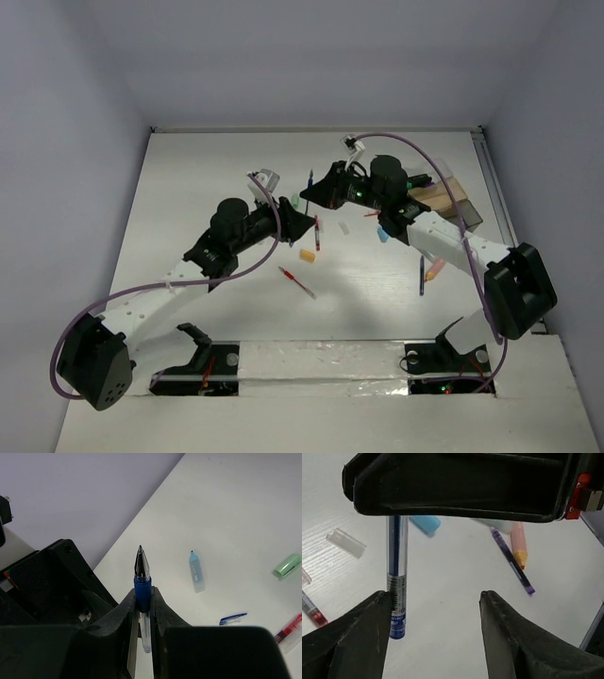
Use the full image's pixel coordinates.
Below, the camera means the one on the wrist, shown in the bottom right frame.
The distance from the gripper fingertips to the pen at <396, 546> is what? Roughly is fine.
Distance is 0.03 m.
